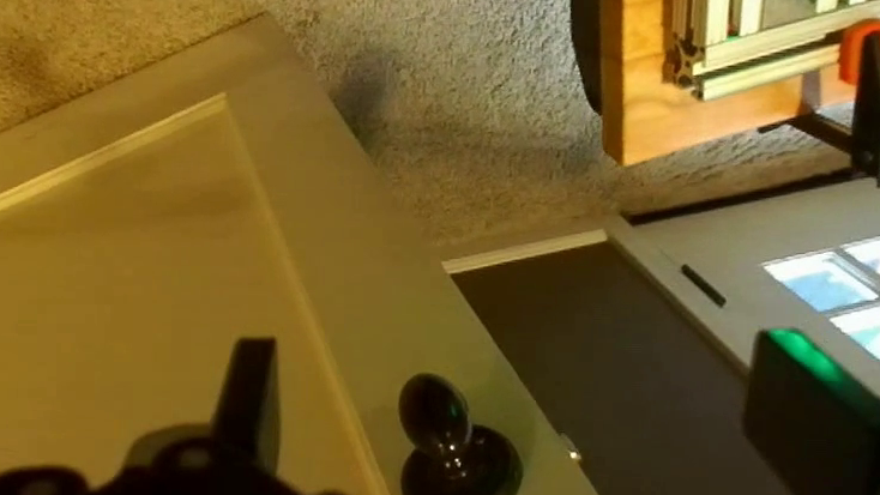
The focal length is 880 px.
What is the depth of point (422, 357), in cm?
65.1
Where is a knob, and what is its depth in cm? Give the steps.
Position in the image: (464, 462)
Edges: (413, 452), (513, 449)
Apparent span = sqrt((513 - 413)^2 + (452 - 449)^2) = 100 px
True span ≈ 6.2 cm
Distance from the camera = focal length * true span / apparent span = 880 * 6.2 / 100 = 54.6 cm
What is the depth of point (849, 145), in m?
0.589
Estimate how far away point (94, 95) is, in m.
1.270
